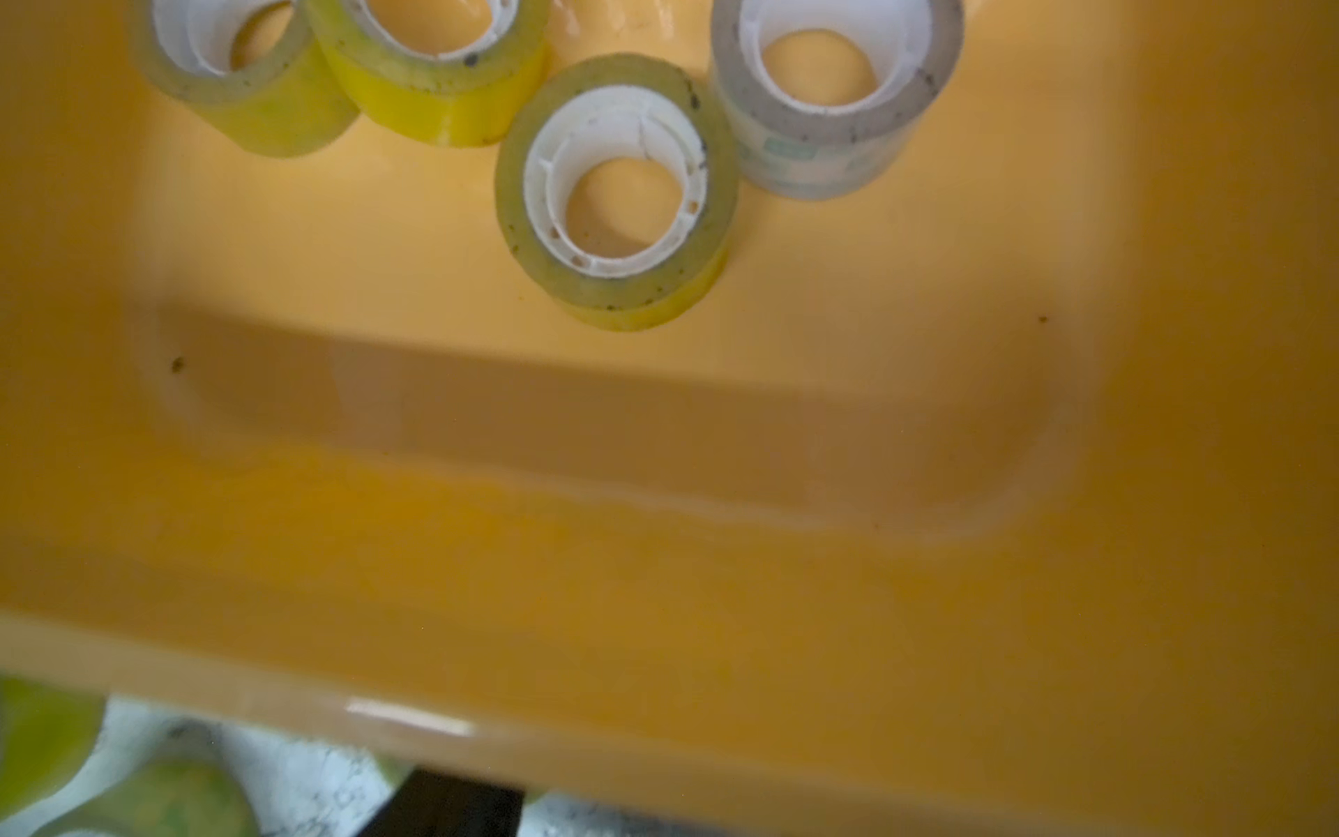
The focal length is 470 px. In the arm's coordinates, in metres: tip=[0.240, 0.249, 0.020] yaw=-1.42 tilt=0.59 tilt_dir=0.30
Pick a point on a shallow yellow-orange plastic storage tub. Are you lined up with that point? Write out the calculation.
Shallow yellow-orange plastic storage tub: at (886, 550)
Going straight down, the gripper lands at: (662, 660)
Offset right in the image ≈ 0.047 m
Offset up in the image ≈ 0.023 m
Image right, in the arm's axes = (cos(yaw), sin(yaw)) = (cos(-1.42), sin(-1.42)) = (0.150, -0.989)
Image up, in the arm's axes = (-sin(yaw), cos(yaw)) = (0.989, 0.150)
Move = offset right * image right + offset up * image up = 0.047 * (0.150, -0.989) + 0.023 * (0.989, 0.150) = (0.030, -0.043) m
New position = tip + move = (0.240, 0.249) + (0.030, -0.043) = (0.270, 0.206) m
Length of the move = sqrt(0.030^2 + (-0.043)^2) = 0.052 m
Lined up (within 0.02 m)? 0.052 >= 0.02, so no
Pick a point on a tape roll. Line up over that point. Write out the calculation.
Tape roll: at (811, 152)
Going straight down, the gripper lands at: (662, 660)
Offset right in the image ≈ 0.031 m
Offset up in the image ≈ 0.096 m
Image right, in the arm's axes = (cos(yaw), sin(yaw)) = (cos(-1.42), sin(-1.42)) = (0.150, -0.989)
Image up, in the arm's axes = (-sin(yaw), cos(yaw)) = (0.989, 0.150)
Move = offset right * image right + offset up * image up = 0.031 * (0.150, -0.989) + 0.096 * (0.989, 0.150) = (0.100, -0.016) m
New position = tip + move = (0.240, 0.249) + (0.100, -0.016) = (0.340, 0.233) m
Length of the move = sqrt(0.100^2 + (-0.016)^2) = 0.101 m
Already lined up (within 0.02 m)? 0.101 >= 0.02, so no
